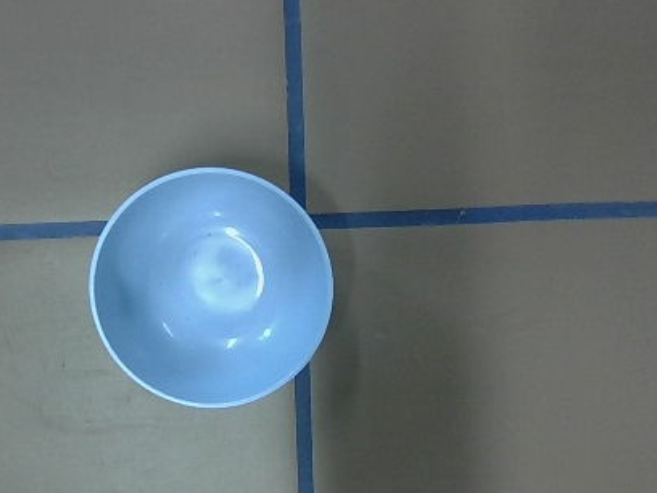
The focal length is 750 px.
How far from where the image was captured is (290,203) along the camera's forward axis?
0.416 m

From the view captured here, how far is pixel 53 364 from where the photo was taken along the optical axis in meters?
0.461

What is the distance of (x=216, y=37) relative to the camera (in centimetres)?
45.2

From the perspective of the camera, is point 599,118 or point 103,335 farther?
point 599,118

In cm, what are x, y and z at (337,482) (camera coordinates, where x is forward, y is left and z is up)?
(47.7, -0.6, -15.3)

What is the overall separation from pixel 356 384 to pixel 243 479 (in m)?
0.096

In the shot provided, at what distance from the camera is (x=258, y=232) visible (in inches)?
17.83

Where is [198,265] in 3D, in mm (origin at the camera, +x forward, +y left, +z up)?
(459, 80, -11)

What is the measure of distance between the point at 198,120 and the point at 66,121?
0.263ft

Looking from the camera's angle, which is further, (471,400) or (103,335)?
(471,400)

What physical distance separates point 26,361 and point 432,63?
312 mm

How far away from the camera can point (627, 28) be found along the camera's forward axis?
0.465m

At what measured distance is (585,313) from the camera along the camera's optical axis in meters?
0.475

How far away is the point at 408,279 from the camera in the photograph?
47.0 centimetres

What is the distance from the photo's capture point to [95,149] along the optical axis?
0.453 meters

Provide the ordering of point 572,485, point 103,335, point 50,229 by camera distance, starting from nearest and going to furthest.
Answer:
point 103,335
point 50,229
point 572,485

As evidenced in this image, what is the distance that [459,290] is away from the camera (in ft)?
1.546

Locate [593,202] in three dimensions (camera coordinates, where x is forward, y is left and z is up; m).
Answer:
(0.470, -0.161, 0.027)

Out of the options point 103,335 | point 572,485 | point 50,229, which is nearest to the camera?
point 103,335

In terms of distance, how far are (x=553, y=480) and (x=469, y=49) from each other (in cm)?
27.6

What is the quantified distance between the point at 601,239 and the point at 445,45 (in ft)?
0.498

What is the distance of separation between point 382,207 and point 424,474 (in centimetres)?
17.4
